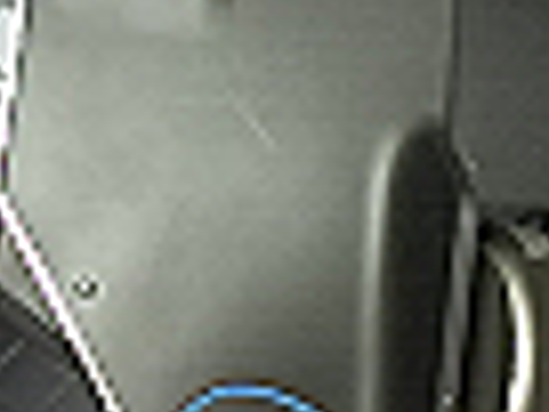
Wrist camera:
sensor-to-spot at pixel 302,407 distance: 35.4 cm.
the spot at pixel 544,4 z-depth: 44.2 cm.
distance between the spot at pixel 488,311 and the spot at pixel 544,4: 22.4 cm.
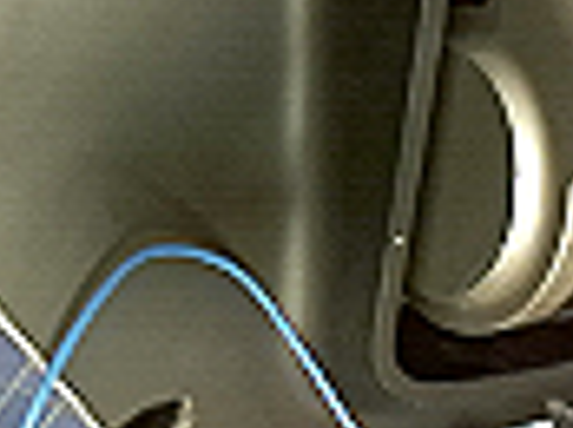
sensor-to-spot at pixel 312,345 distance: 25.8 cm.
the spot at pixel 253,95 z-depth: 22.9 cm.
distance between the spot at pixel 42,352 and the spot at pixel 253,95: 12.5 cm.
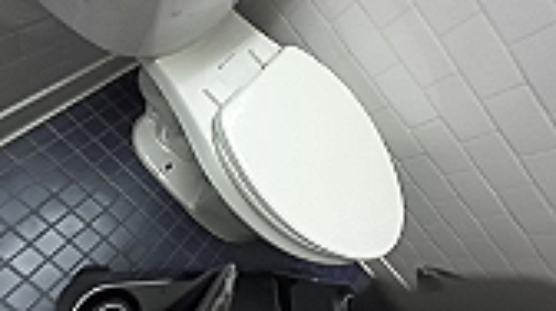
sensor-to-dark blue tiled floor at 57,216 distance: 70.3 cm.
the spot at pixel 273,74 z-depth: 53.2 cm.
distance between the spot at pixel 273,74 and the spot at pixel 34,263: 66.3 cm.
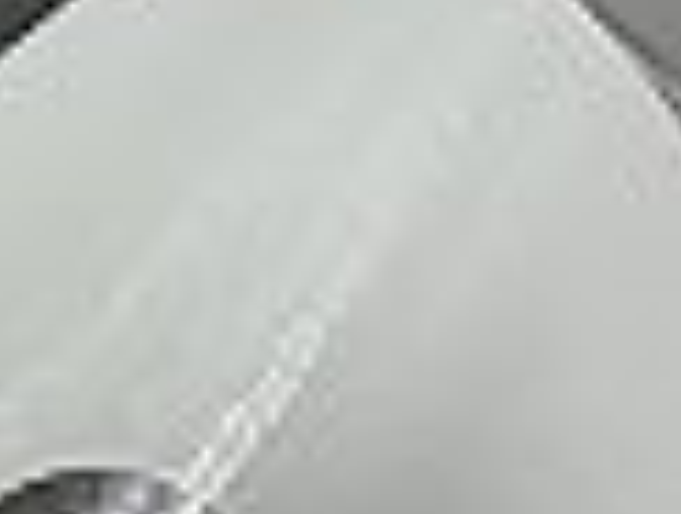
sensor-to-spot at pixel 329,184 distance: 25.7 cm.
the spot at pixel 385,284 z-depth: 25.0 cm.
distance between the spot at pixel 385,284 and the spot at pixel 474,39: 9.5 cm.
